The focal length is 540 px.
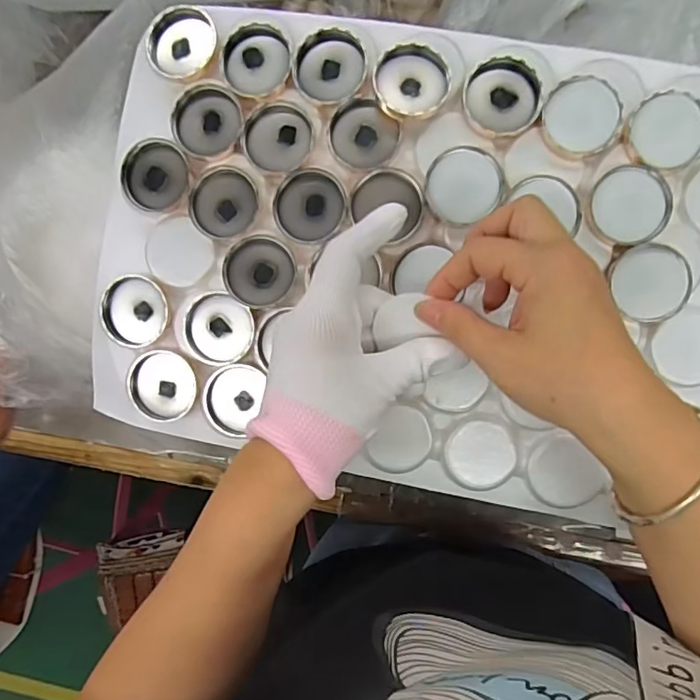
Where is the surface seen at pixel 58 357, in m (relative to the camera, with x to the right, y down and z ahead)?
(-0.302, 0.008, 0.554)

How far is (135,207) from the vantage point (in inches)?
14.94

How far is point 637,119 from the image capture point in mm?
351

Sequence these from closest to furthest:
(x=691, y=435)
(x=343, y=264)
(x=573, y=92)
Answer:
1. (x=691, y=435)
2. (x=343, y=264)
3. (x=573, y=92)

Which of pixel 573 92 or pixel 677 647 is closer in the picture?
pixel 677 647

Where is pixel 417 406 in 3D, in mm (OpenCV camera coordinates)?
(45, 38, 369)

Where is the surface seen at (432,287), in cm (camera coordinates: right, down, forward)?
(4.3, -3.3, 28.9)

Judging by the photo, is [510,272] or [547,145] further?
[547,145]

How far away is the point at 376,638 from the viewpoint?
0.843ft

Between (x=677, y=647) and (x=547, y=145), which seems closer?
(x=677, y=647)

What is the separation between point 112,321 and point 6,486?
0.504 m

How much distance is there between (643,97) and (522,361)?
0.217m

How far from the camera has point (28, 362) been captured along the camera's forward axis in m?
0.527

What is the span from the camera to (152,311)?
0.377m

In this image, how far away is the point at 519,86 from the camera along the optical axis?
0.354 m

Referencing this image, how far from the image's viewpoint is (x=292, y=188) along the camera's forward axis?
0.361m

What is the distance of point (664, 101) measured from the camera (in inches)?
13.62

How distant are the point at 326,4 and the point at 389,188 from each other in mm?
309

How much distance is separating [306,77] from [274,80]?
0.072ft

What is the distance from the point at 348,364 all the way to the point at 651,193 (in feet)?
0.743

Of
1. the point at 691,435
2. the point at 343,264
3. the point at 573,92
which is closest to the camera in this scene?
the point at 691,435

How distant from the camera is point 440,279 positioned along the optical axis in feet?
0.940

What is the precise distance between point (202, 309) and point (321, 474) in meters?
0.165
